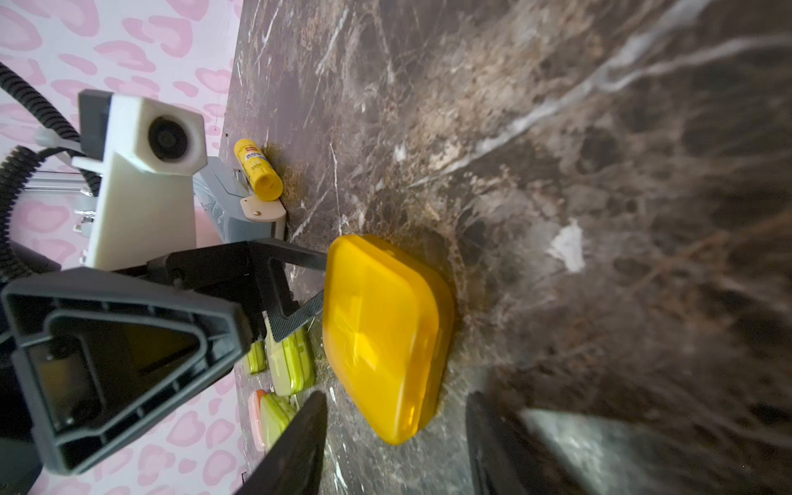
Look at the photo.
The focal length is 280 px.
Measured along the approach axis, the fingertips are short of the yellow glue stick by 18.3 centimetres.
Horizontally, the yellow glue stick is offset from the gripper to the left.
